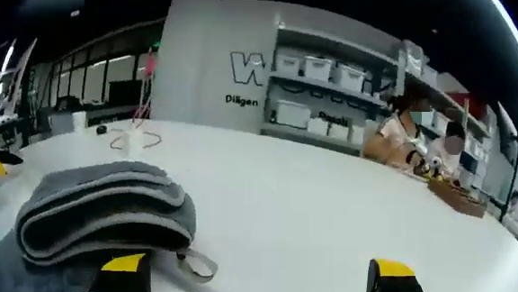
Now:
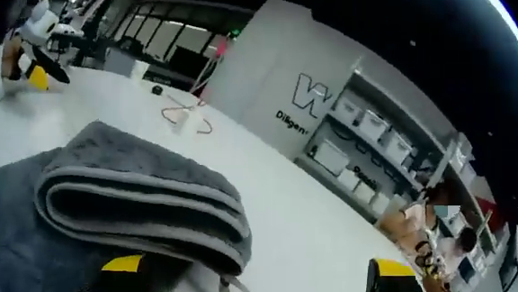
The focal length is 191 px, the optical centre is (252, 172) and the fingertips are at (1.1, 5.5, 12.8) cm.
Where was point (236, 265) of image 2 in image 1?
[178, 234]
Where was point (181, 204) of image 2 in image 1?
[102, 194]
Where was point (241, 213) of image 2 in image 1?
[166, 184]
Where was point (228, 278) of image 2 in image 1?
[183, 251]
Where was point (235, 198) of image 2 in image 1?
[153, 173]
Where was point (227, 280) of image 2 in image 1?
[182, 254]
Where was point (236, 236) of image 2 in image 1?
[165, 206]
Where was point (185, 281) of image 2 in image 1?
[154, 271]
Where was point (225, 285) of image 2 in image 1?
[182, 259]
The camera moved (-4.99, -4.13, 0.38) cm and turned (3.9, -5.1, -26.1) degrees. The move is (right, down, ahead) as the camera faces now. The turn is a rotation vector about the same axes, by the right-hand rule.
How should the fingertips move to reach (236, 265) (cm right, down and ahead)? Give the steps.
Match in image 1: (178, 234)
Lens distortion: too large to triangulate
Estimated depth ≈ 14.0 cm
Right of the camera ≈ -1.3 cm
Down from the camera ≈ 7.4 cm
Offset = (right, down, depth) − fingertips = (-1.3, 7.4, 14.0) − (1.1, 5.5, 12.8) = (-2.4, 1.9, 1.2) cm
Between the fingers? no
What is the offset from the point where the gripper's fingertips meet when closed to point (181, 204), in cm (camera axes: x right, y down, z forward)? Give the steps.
Match in image 1: (102, 194)
Lens distortion: too large to triangulate
Estimated depth ≈ 11.0 cm
Right of the camera ≈ -4.3 cm
Down from the camera ≈ 1.9 cm
Offset = (right, down, depth) − fingertips = (-4.3, 1.9, 11.0) − (1.1, 5.5, 12.8) = (-5.4, -3.6, -1.8) cm
Between the fingers? no
